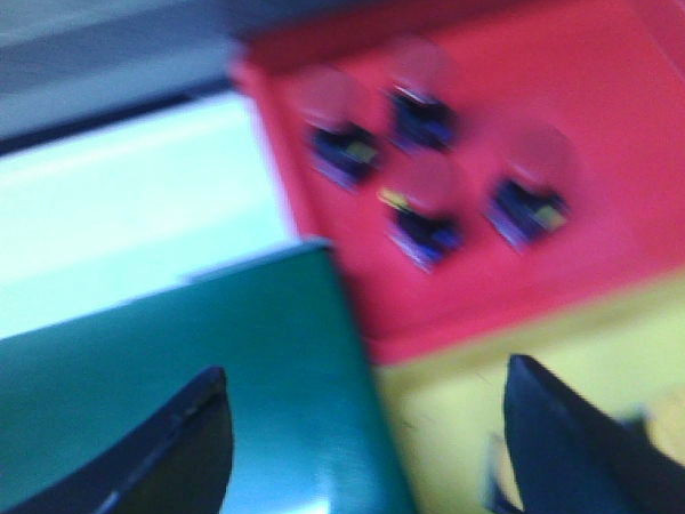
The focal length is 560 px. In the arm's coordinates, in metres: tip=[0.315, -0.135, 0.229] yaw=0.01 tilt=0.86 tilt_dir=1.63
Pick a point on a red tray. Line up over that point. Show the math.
Red tray: at (625, 69)
Going straight down, the gripper lands at: (395, 486)
Offset right in the picture: about 0.180 m
Offset up in the picture: about 0.286 m
Picture right, in the arm's axes = (cos(yaw), sin(yaw)) = (cos(0.01), sin(0.01)) = (1.000, 0.010)
Picture up, in the arm's axes = (-sin(yaw), cos(yaw)) = (-0.010, 1.000)
Move = offset right * picture right + offset up * picture up = 0.180 * (1.000, 0.010) + 0.286 * (-0.010, 1.000) = (0.177, 0.288) m
Goal = tip + move = (0.315, -0.135) + (0.177, 0.288) = (0.492, 0.153) m
Length of the move = sqrt(0.177^2 + 0.288^2) = 0.338 m
Lined up before moving (within 0.02 m)? 0.338 >= 0.02, so no
